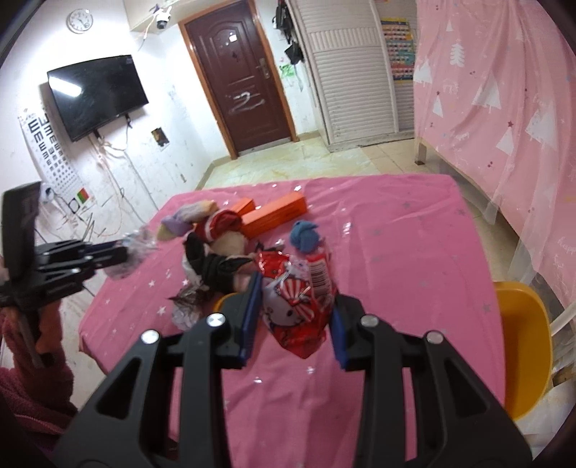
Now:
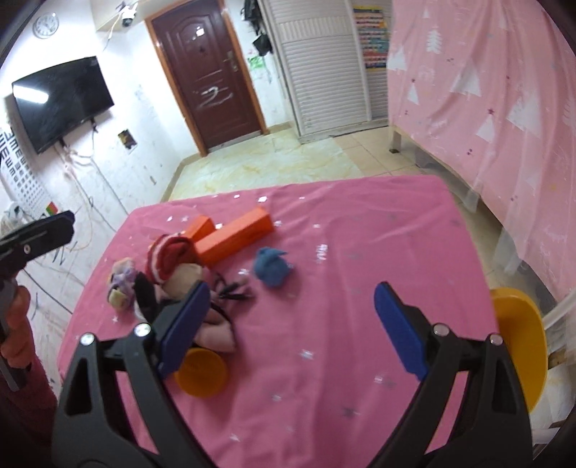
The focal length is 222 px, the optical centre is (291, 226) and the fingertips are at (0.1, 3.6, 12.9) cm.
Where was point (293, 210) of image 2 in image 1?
[324, 197]
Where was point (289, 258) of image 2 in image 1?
[319, 232]
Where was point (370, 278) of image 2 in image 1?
[386, 250]
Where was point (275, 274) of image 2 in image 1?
[308, 240]
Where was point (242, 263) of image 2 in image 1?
[279, 235]
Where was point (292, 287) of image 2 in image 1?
[321, 253]
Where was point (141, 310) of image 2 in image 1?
[190, 262]
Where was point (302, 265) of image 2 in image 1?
[330, 238]
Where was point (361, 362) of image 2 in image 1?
[377, 313]
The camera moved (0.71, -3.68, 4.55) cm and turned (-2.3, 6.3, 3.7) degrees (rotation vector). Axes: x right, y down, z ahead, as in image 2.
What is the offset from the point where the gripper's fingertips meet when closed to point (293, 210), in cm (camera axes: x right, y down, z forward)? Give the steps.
In image 1: (324, 197)
Lens distortion: small
With the camera's turn undone = (324, 197) rotated by (2.3, -6.3, -3.7) degrees = (297, 187)
Disparity in y = 187 − 210 = -23 px
Pixels from centre = 187 − 226 = -39 px
Depth = (focal length × move down − pixels from centre × move ahead) / disparity = (222 × (-3.68) − (-39) × 4.55) / (-23) = (-816.96 − (-177.45)) / (-23) = -639.51 / (-23) = 27.8 cm
Right of the camera = (x − centre x) × depth / focal length = (293 − 291) × 27.8 / 222 = 0.3 cm
Down from the camera = (y − centre y) × depth / focal length = (210 − 226) × 27.8 / 222 = -2.0 cm
From the fingertips = (right, down, depth) − fingertips = (0.3, -2.0, 27.8) − (0.1, 3.6, 12.9) = (0.2, -5.6, 14.9) cm
Would the fingertips close on that exact spot? no
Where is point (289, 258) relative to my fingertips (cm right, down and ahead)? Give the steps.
In image 1: (319, 232)
Lens distortion: small
With the camera's turn undone = (319, 232) rotated by (2.3, -6.3, -3.7) degrees = (294, 222)
Disparity in y = 222 − 258 = -36 px
Pixels from centre = 222 − 226 = -4 px
Depth = (focal length × move down − pixels from centre × move ahead) / disparity = (222 × (-3.68) − (-4) × 4.55) / (-36) = (-816.96 − (-18.2)) / (-36) = -798.76 / (-36) = 22.2 cm
Right of the camera = (x − centre x) × depth / focal length = (289 − 291) × 22.2 / 222 = -0.2 cm
Down from the camera = (y − centre y) × depth / focal length = (258 − 226) × 22.2 / 222 = 3.2 cm
From the fingertips = (right, down, depth) − fingertips = (-0.2, 3.2, 22.2) − (0.1, 3.6, 12.9) = (-0.3, -0.4, 9.3) cm
Would the fingertips close on that exact spot? no
